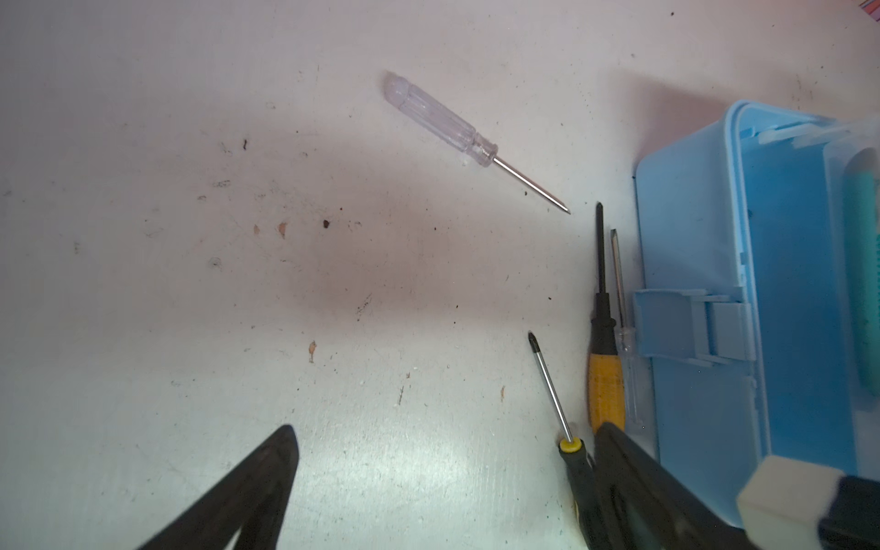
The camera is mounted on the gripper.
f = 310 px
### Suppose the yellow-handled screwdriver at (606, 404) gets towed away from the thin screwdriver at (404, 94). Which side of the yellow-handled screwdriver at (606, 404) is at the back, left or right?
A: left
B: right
A

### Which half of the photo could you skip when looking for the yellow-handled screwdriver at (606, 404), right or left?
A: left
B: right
A

